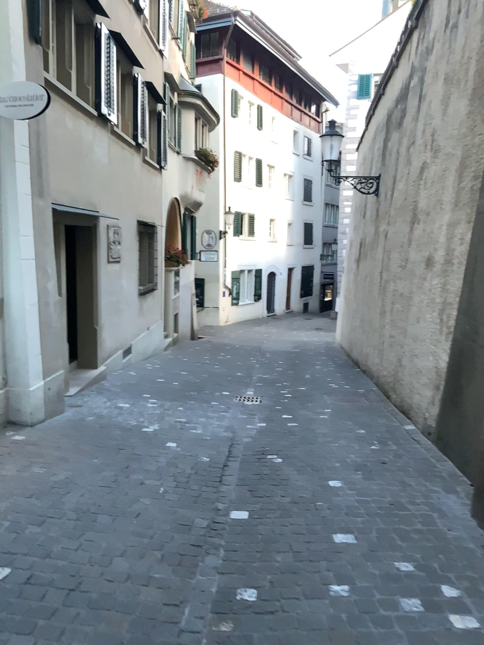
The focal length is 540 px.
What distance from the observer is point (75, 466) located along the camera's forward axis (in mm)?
3746

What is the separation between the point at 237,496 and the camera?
3396 mm

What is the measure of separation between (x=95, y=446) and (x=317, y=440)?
1853mm

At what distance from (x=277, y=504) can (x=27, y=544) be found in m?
1.42

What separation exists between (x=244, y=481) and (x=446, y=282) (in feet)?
8.08

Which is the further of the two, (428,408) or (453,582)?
(428,408)

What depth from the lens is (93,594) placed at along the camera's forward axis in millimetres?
2232

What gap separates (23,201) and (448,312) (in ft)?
12.2

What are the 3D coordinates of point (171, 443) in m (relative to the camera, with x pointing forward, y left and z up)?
(4.48, 0.58, -1.07)

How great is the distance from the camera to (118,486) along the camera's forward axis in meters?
3.44

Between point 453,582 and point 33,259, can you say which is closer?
point 453,582

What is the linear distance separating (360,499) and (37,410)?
9.56ft

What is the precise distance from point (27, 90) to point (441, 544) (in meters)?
4.46

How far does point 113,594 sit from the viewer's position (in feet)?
7.37

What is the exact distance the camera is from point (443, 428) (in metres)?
4.33

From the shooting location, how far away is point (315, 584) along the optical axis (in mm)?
2367

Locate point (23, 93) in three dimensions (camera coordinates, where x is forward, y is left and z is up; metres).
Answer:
(4.39, 1.78, 1.82)

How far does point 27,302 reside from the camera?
4.70 m

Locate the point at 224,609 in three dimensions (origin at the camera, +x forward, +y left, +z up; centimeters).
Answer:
(218, 7, -120)

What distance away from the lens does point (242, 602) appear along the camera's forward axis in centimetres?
223
